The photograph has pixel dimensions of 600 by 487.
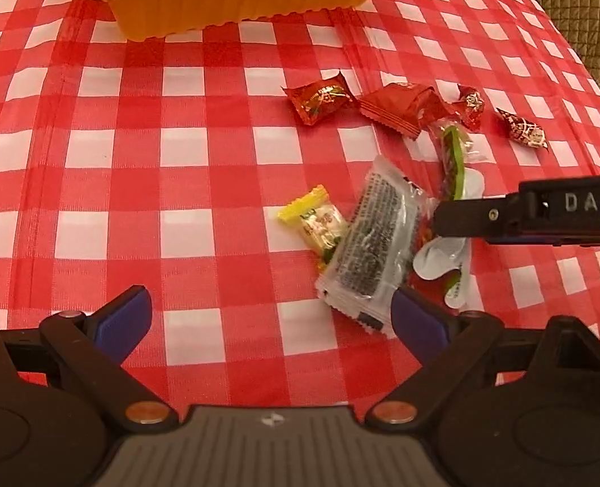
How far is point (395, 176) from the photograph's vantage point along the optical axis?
0.231 m

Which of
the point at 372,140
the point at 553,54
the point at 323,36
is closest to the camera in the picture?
the point at 372,140

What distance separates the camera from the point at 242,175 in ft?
0.784

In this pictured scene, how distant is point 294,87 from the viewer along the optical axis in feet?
0.909

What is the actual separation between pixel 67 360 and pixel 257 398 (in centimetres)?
13.2

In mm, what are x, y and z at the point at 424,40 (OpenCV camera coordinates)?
(118, -182, 342)

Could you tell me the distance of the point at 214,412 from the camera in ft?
0.208

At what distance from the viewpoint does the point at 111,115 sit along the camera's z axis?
0.233 m

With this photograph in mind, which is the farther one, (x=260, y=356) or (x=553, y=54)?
(x=553, y=54)

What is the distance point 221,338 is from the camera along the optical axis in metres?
0.200

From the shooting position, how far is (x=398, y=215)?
22.1 centimetres

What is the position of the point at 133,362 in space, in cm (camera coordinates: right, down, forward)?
(-7.7, 5.9, 18.4)

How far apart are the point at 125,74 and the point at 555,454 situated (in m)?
0.291

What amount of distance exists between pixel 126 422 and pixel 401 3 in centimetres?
42.3

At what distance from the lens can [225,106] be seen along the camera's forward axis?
0.840 feet

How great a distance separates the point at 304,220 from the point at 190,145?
0.082 metres

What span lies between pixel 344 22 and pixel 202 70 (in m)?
0.138

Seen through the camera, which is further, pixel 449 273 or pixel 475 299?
pixel 475 299

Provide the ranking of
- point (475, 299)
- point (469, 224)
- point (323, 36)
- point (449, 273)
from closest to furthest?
point (469, 224) < point (449, 273) < point (475, 299) < point (323, 36)

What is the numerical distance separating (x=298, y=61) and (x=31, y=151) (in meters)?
0.196

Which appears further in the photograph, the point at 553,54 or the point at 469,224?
the point at 553,54

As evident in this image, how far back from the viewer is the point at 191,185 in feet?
0.749

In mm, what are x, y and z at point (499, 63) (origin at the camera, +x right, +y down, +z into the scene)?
(206, -175, 365)
